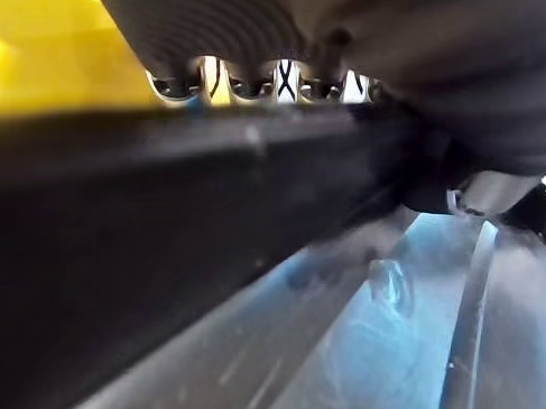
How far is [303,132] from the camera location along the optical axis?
0.285ft

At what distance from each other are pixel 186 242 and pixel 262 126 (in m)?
0.031

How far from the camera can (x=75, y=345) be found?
0.066 metres

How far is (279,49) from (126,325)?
0.069 metres

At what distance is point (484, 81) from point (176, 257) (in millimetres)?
72

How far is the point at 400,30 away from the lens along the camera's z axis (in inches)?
2.44

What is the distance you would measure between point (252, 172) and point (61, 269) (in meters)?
0.044

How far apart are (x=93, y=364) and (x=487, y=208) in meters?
0.109

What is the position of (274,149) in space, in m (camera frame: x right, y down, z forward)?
(0.000, -0.013, 0.084)

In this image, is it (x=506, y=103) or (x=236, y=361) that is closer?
(x=506, y=103)

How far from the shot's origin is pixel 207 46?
0.292 ft

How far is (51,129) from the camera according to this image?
0.058 m

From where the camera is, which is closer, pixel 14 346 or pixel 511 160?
pixel 14 346

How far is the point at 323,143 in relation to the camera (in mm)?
91

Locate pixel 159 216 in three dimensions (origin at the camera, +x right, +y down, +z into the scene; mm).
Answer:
(-23, 3, 73)

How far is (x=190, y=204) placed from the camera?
7.7cm

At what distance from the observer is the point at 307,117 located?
86 millimetres

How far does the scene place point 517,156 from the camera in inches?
3.25

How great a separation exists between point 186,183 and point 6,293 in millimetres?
36

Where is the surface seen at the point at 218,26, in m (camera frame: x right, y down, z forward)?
(-0.012, -0.039, 0.080)

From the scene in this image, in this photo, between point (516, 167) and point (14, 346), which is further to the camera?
point (516, 167)
